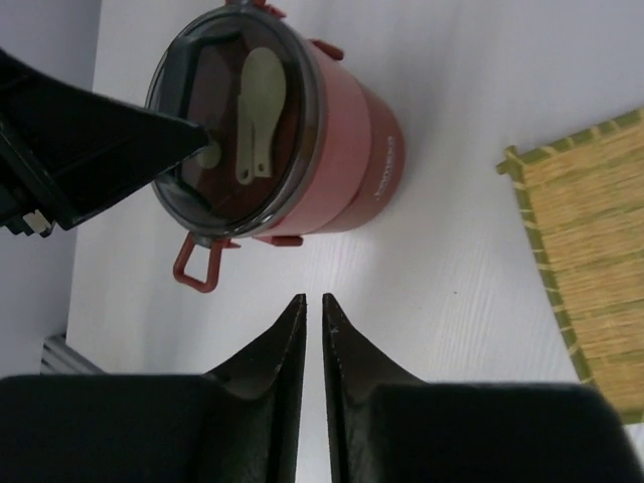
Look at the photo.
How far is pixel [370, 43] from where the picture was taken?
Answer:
Pixel [370, 43] sits about 38.2 centimetres away.
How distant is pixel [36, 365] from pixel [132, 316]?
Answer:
Straight line: 31.1 centimetres.
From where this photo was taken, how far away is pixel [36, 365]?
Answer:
About 73.3 centimetres from the camera.
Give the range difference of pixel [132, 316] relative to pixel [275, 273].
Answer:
About 14.1 centimetres further away.
